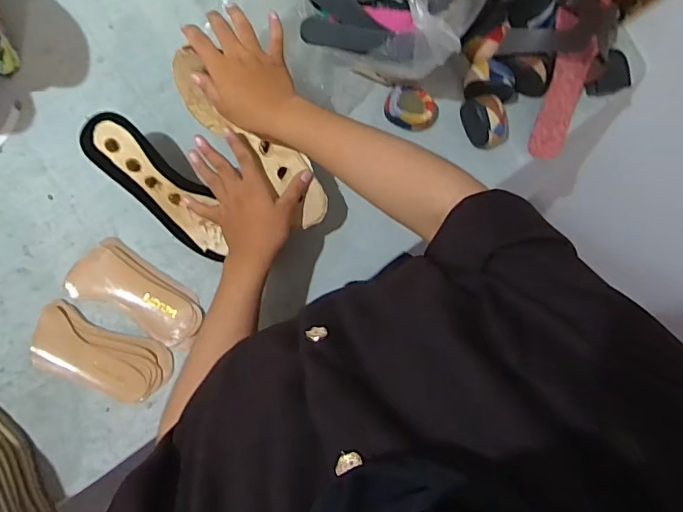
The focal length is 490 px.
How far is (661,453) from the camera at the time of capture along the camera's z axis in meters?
0.23

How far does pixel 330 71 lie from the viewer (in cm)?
65.6

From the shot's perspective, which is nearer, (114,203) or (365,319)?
(365,319)

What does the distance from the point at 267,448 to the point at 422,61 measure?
0.45 meters

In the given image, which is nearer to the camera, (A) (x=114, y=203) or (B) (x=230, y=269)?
(B) (x=230, y=269)

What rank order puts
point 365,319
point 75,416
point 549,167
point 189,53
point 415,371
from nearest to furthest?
point 415,371
point 365,319
point 189,53
point 75,416
point 549,167

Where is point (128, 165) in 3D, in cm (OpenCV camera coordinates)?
(-24.6, -10.5, 56.7)

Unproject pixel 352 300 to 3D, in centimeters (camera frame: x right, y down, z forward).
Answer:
(0.8, 3.4, 37.3)

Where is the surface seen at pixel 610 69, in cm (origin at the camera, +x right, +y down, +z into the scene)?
(36.0, -24.9, 65.6)

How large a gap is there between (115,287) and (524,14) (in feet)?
2.05

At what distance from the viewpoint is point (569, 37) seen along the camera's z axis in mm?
629

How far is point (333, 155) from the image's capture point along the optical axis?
46.4 centimetres

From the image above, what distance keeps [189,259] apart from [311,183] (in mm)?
200

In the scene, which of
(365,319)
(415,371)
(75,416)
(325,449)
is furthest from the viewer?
(75,416)

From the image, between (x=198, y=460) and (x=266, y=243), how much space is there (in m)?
0.27

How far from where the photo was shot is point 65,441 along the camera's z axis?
24.70 inches

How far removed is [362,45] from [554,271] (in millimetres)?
371

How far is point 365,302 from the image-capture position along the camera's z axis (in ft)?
1.21

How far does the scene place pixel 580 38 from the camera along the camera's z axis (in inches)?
24.48

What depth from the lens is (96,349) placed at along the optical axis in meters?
0.62

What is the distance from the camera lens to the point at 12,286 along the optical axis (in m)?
0.63

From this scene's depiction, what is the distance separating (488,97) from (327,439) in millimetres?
509

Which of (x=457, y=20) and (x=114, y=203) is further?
(x=114, y=203)
